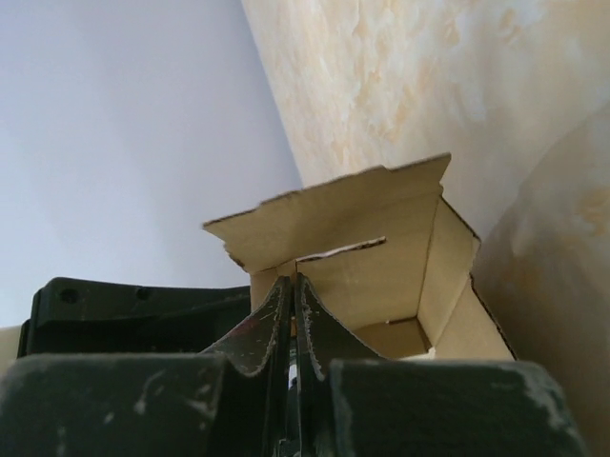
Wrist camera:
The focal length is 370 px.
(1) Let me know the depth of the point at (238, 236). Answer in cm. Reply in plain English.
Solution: Measured from the camera, the point at (238, 236) is 13 cm away.
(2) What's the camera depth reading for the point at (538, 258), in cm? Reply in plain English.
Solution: The point at (538, 258) appears at a camera distance of 13 cm.
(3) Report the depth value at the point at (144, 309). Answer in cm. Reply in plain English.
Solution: The distance between the lens and the point at (144, 309) is 18 cm.
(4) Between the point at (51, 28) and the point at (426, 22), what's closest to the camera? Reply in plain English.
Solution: In the comparison between the point at (51, 28) and the point at (426, 22), the closer to the camera is the point at (426, 22).
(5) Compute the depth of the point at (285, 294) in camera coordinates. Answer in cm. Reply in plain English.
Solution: The camera is separated from the point at (285, 294) by 12 cm.
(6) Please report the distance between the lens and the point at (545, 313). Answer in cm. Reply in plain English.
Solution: By my estimate, the point at (545, 313) is 14 cm from the camera.
